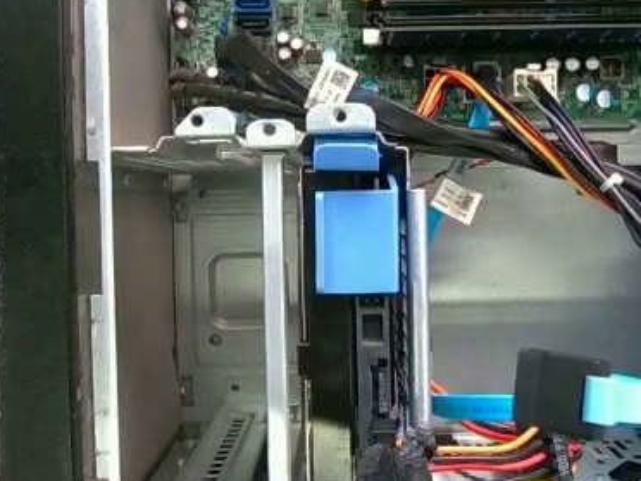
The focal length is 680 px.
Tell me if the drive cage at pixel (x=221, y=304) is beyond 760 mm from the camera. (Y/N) N
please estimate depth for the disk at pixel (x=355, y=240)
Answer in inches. Estimated at 6.8 in.
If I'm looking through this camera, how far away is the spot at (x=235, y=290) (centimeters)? 33.0 cm, roughly.
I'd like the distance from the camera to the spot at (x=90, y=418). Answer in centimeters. Somewhere near 16.6 cm.
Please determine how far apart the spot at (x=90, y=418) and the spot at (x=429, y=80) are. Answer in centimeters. roughly 18.9 cm
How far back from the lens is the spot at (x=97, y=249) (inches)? Maybe 6.5 in.
